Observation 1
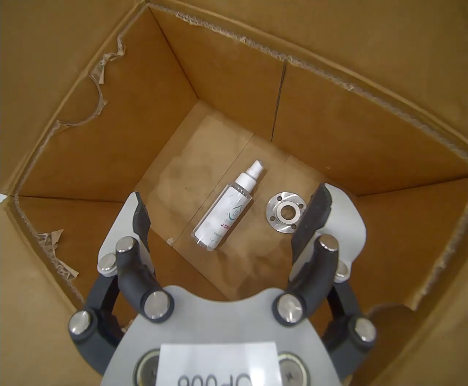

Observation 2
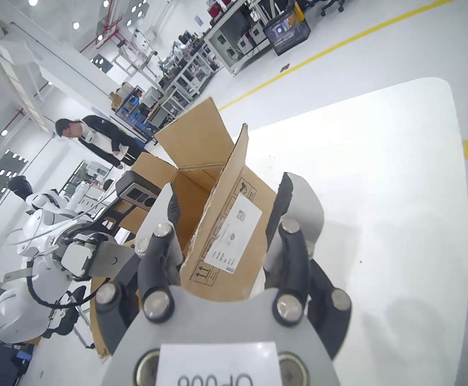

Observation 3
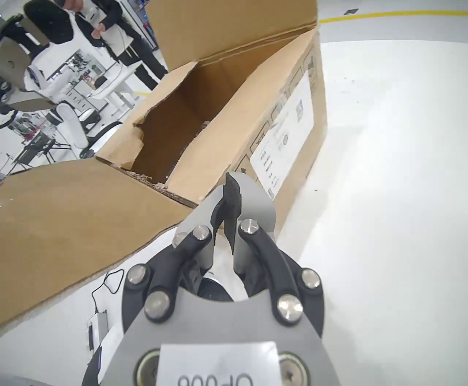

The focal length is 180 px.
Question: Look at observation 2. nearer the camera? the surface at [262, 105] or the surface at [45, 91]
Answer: The surface at [262, 105].

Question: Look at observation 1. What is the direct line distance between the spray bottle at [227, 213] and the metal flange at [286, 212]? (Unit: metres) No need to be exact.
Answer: ~0.08m.

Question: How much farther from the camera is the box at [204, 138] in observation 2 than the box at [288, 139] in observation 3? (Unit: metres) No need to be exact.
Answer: 0.16m.

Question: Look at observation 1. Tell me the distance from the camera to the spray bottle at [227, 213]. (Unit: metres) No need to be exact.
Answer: ~0.23m.

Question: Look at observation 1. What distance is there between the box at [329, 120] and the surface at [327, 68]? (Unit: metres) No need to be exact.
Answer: ~0.05m.

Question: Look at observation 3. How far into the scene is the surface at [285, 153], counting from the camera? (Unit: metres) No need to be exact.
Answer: ~0.20m.

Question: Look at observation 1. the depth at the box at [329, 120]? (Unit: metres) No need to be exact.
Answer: ~0.14m.

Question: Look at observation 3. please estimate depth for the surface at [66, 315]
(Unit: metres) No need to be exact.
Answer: ~1.22m.

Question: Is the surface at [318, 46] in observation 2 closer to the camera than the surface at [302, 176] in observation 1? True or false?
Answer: False.

